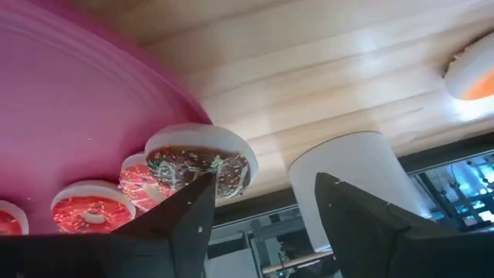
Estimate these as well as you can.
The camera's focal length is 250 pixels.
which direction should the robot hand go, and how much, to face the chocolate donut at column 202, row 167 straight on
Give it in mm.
28 millimeters to the left; 9 millimeters up.
